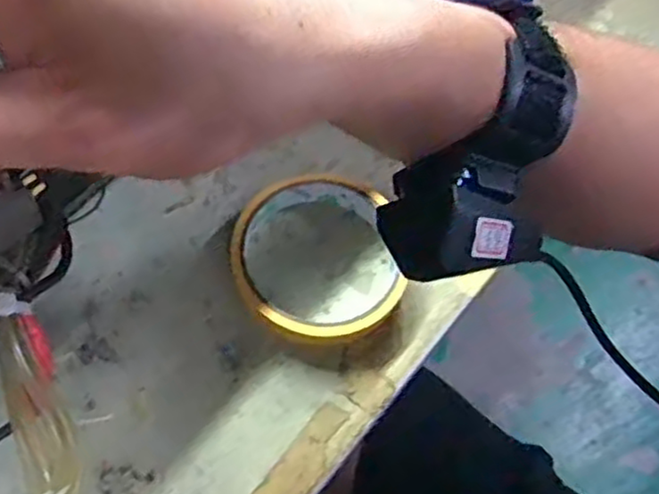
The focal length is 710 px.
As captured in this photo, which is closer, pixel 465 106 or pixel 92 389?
pixel 465 106

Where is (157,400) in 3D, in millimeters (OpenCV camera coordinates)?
(-83, 74, 337)

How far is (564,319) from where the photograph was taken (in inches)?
41.54

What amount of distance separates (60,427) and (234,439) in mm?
124

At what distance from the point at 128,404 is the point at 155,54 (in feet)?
0.702

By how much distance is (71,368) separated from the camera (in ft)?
1.108

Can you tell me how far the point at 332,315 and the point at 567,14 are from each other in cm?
25.0

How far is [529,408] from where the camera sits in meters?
1.059

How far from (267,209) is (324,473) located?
138 millimetres

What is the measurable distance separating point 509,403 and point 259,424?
2.634 ft

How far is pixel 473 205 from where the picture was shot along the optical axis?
0.252 m

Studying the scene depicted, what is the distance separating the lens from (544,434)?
105.0 cm

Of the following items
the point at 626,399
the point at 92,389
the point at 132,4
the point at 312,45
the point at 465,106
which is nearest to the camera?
the point at 132,4

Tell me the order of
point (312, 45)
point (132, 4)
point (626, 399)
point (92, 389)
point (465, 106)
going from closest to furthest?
point (132, 4) < point (312, 45) < point (465, 106) < point (92, 389) < point (626, 399)

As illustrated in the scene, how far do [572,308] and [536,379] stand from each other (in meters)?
0.118

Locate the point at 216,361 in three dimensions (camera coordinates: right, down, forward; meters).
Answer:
(-0.056, 0.056, 0.345)

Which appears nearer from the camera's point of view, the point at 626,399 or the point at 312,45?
the point at 312,45

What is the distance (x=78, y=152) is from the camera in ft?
0.576

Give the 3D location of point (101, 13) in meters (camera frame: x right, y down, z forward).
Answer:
(-0.051, -0.052, 0.158)

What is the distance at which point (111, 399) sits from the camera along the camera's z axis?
334 millimetres

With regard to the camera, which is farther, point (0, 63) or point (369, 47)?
point (369, 47)

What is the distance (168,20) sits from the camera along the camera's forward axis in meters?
0.163

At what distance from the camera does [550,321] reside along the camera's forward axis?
3.490ft
